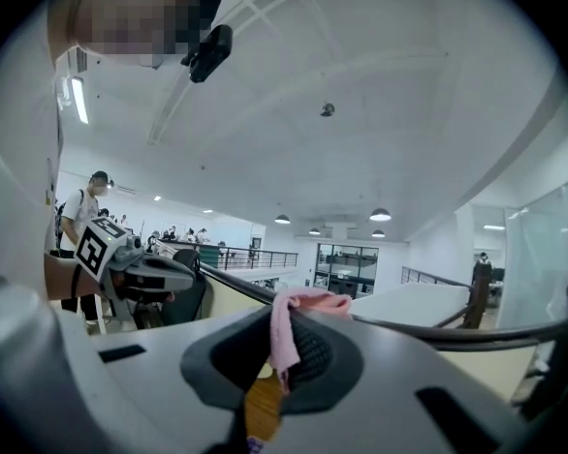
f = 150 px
Let me know the depth of the spot at pixel x=350, y=201. (in meters) -> 4.93 m
Let me know the depth of the cloth located at x=287, y=335. (in meters) -> 0.08 m
Let me know the depth of the spot at pixel x=364, y=136. (in meters) -> 2.45 m
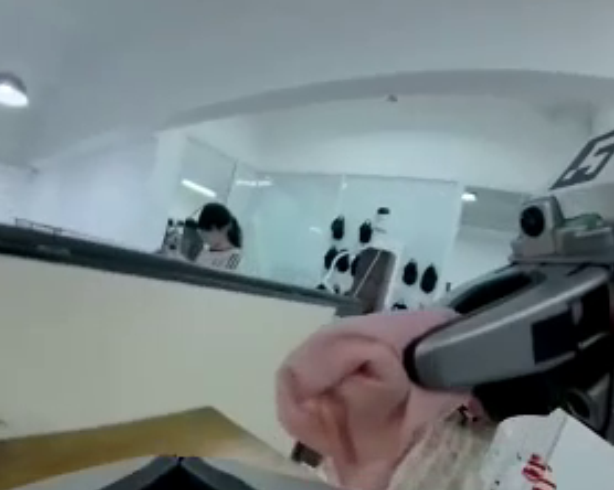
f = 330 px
Let me know the depth of the spot at pixel x=122, y=382. (in meters) -> 0.45 m
Let me know the depth of the spot at pixel x=376, y=168. (in meters) -> 3.86 m
Let me know the depth of the spot at pixel x=343, y=73. (in meters) -> 1.91 m
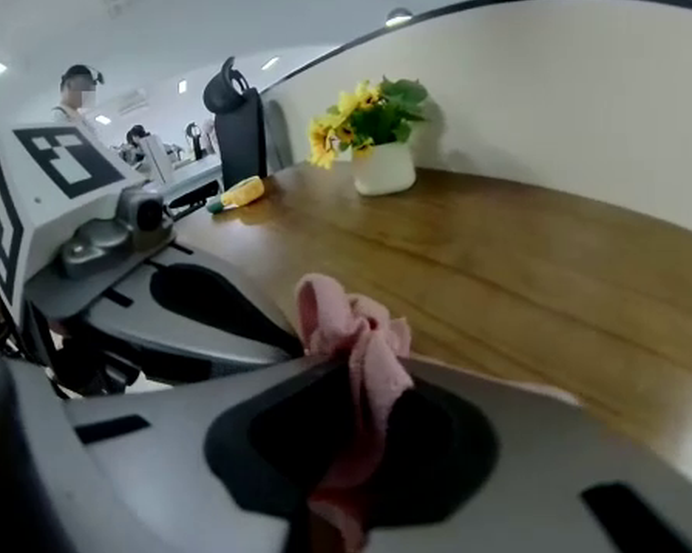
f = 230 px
Let me know the depth of the spot at pixel x=325, y=91. (in meters) -> 0.47 m
Let me know the depth of the spot at pixel x=386, y=51. (in meters) -> 0.30 m
Let me know the depth of the spot at pixel x=301, y=39. (in meters) -> 2.83 m
